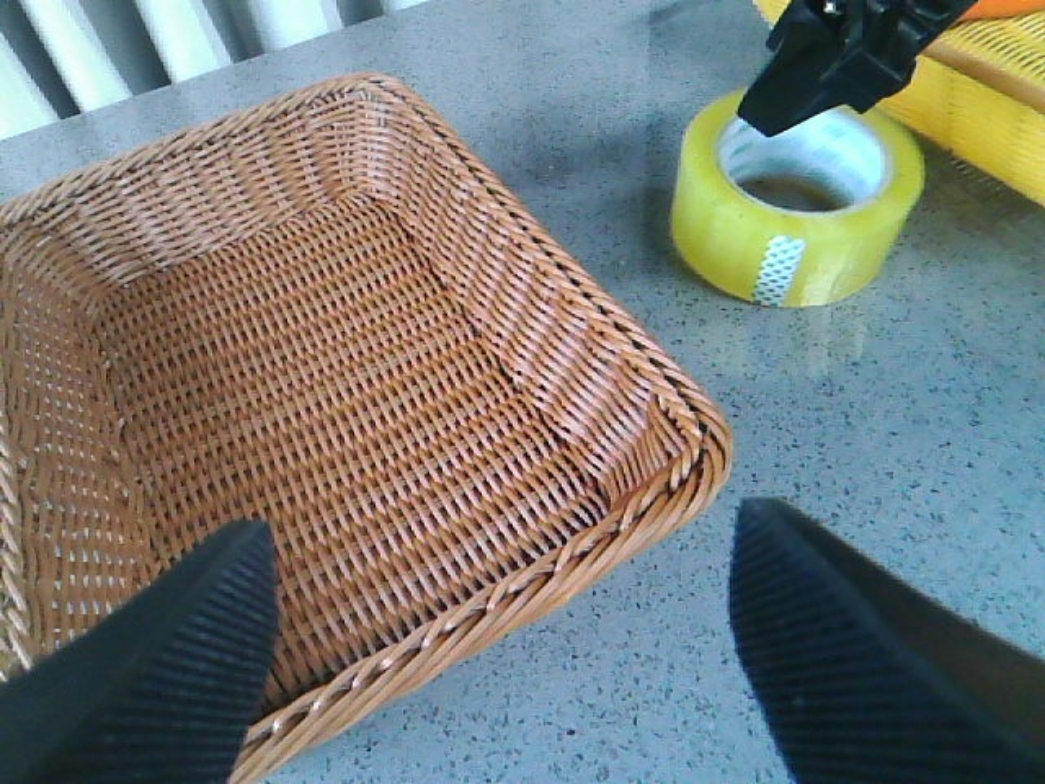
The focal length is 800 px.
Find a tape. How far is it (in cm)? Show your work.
Location: (789, 219)
Edge pixels: (676, 187), (904, 220)
Span in pixels = sqrt((904 - 676)^2 + (220 - 187)^2) = 230 px
Real span: about 10.5 cm
Distance from the camera = focal length * real span / span in pixels = 800 * 10.5 / 230 = 36.5 cm
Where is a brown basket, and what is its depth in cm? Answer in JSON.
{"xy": [288, 314], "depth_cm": 41.6}
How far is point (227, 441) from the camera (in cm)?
36.3
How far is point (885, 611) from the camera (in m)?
0.080
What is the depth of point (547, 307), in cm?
34.7
